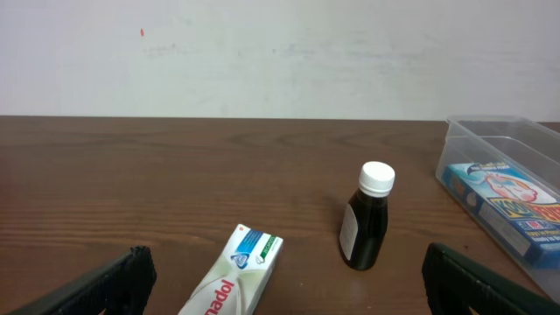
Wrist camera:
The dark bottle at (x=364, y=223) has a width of 41 millimetres.
